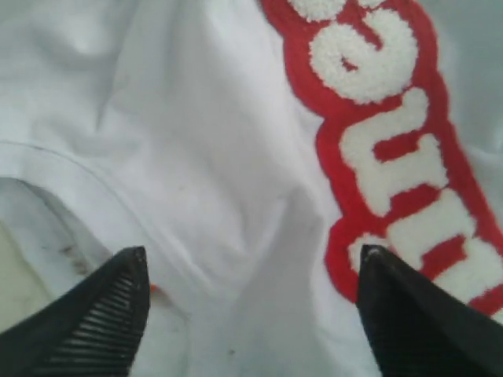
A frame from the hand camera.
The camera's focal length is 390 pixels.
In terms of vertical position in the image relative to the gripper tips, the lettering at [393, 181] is further up.
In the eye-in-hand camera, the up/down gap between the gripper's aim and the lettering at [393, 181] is 0.003 meters up.
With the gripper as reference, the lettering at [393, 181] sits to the right.
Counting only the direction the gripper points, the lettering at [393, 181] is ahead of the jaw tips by 0.069 meters.
